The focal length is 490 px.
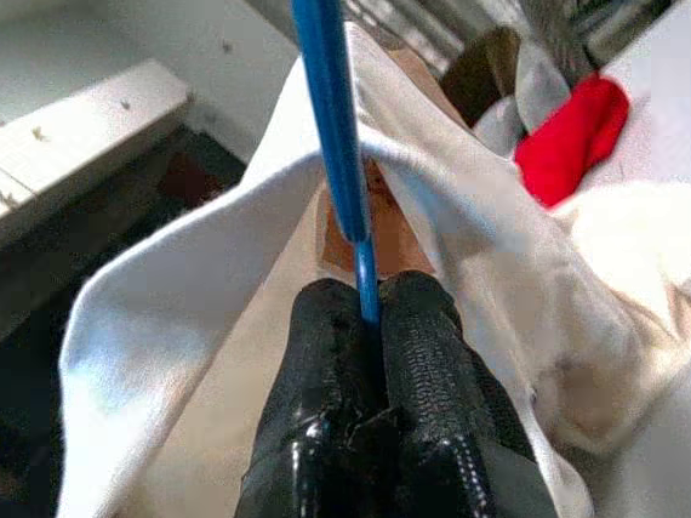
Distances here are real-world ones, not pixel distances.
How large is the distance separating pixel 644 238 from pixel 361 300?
36.8 cm

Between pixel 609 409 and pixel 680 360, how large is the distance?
45mm

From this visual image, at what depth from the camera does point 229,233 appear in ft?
0.299

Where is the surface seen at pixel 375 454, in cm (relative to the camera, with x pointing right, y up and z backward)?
(0.4, -2.4, -6.1)

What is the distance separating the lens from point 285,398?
0.064 m

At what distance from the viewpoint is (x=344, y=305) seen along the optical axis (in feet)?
0.264

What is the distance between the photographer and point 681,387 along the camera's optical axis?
0.826ft

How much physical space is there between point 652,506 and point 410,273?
22.7 cm

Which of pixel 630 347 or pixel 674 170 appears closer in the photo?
pixel 630 347

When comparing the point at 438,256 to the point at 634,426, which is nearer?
the point at 438,256

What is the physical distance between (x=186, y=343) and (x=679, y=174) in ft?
1.468

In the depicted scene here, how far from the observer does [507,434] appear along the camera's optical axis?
0.061 m

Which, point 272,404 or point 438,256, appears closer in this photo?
point 272,404

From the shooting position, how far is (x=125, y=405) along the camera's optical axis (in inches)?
3.75

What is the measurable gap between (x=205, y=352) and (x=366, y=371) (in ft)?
0.140

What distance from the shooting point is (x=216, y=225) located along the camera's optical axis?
0.090 m

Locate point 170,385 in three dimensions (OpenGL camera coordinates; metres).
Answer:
(-0.034, -0.025, -0.095)

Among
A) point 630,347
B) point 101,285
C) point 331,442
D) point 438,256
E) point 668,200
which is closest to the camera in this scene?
point 331,442

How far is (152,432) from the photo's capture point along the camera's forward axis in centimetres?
9.3

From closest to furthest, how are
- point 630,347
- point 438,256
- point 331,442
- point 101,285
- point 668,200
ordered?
1. point 331,442
2. point 101,285
3. point 438,256
4. point 630,347
5. point 668,200

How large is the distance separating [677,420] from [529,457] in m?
0.247

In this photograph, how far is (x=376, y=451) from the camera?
0.061m

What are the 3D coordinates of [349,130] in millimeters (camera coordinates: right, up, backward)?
(1, 18, -67)
